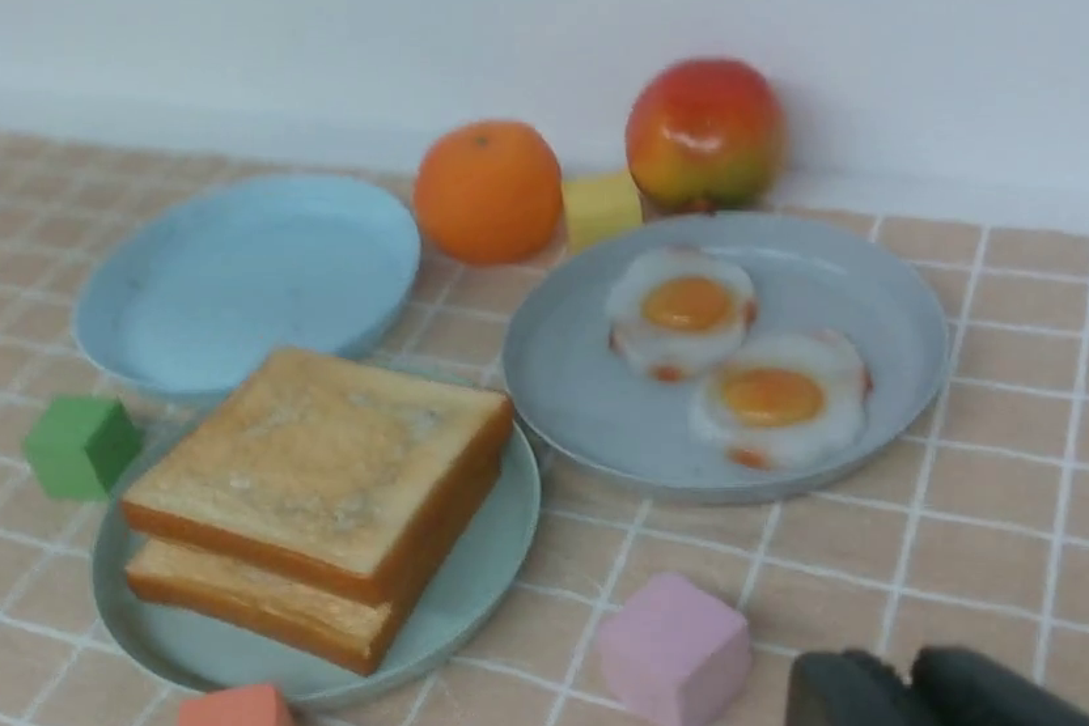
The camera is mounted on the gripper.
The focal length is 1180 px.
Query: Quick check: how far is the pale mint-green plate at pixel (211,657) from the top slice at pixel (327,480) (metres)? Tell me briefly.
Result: Estimated: 0.084m.
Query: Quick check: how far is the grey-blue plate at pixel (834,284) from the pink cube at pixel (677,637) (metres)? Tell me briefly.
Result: Estimated: 0.242m.
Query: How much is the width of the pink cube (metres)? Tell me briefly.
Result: About 0.049m.
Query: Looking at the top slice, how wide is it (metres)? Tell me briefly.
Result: roughly 0.122m
